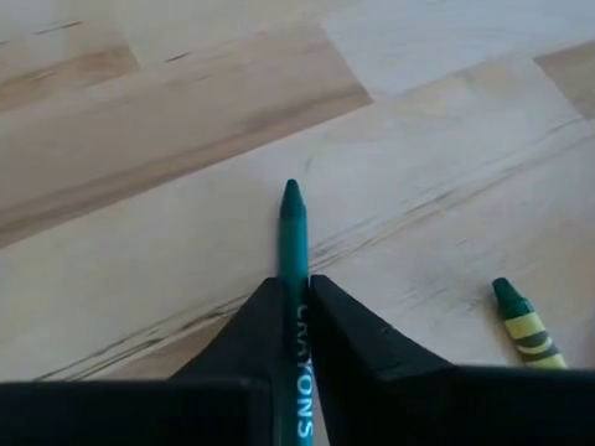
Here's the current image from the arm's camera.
Question: Shift the hand to face the teal-green crayon at (293, 236): how much over and up or down in mm?
Answer: Right by 1 millimetre; up by 12 millimetres

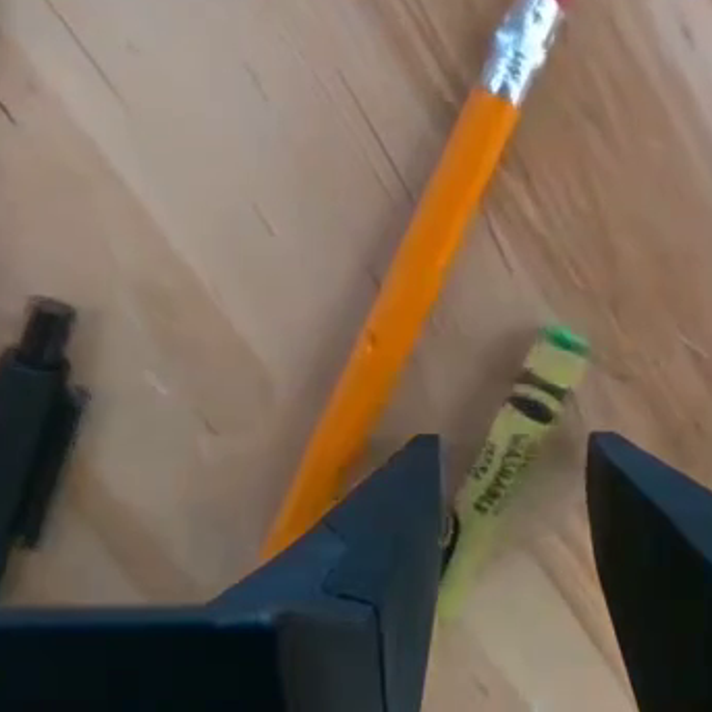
Question: Shift the hand to face the orange pencil: how much over and up or down?
[A] left by 15 millimetres; down by 29 millimetres
[B] left by 15 millimetres; up by 29 millimetres
Answer: [B]

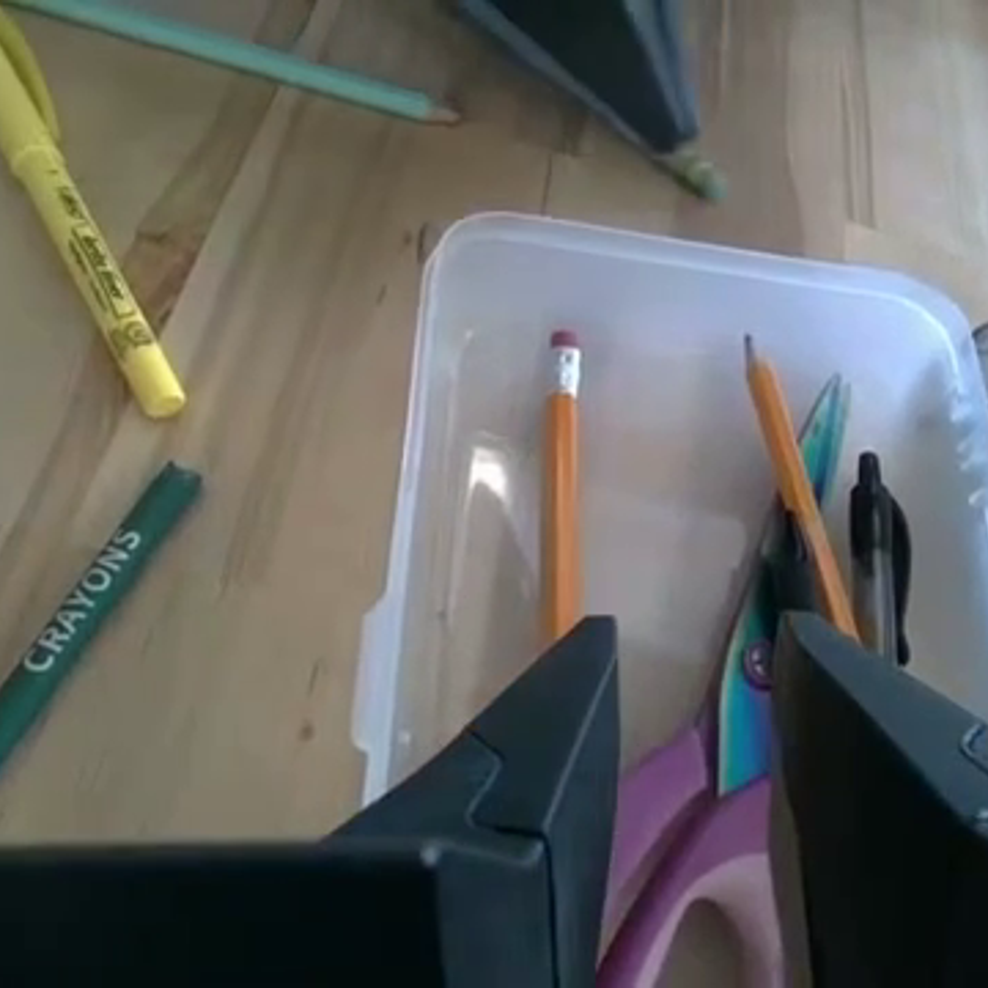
Question: Shift the hand to face the thin green pencil: how much over and up or down?
[A] right by 101 millimetres; up by 82 millimetres
[B] left by 101 millimetres; up by 82 millimetres
[C] right by 101 millimetres; down by 82 millimetres
[D] left by 101 millimetres; down by 82 millimetres
Answer: [B]

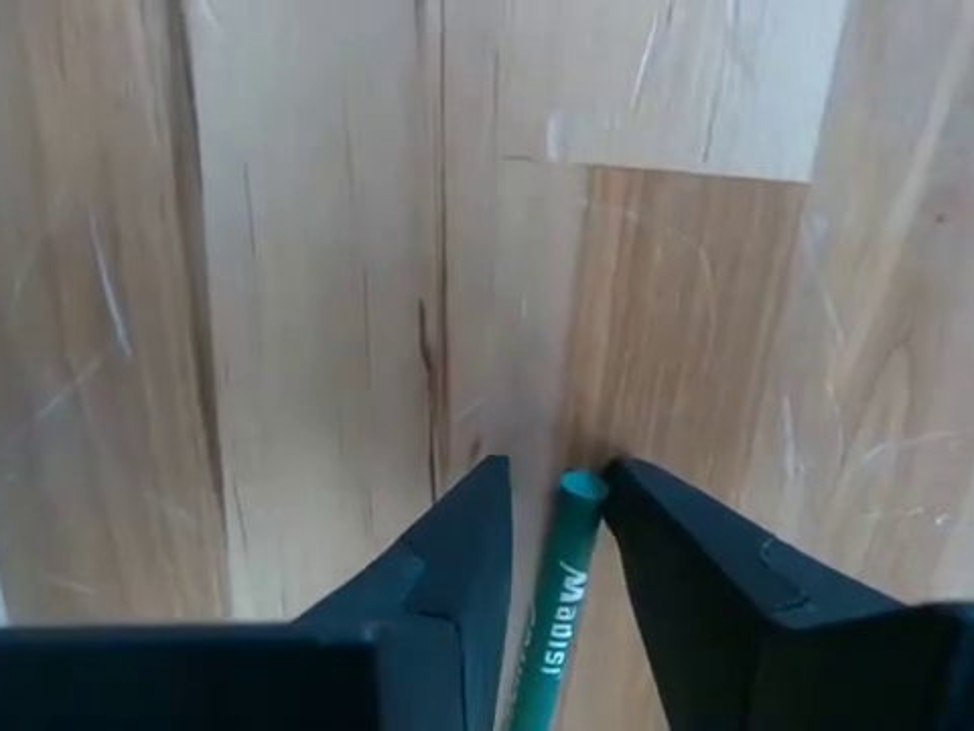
Question: Shift the hand to face the green pen at (561, 589): how much over and up or down in mm?
Answer: Left by 1 millimetre; down by 16 millimetres

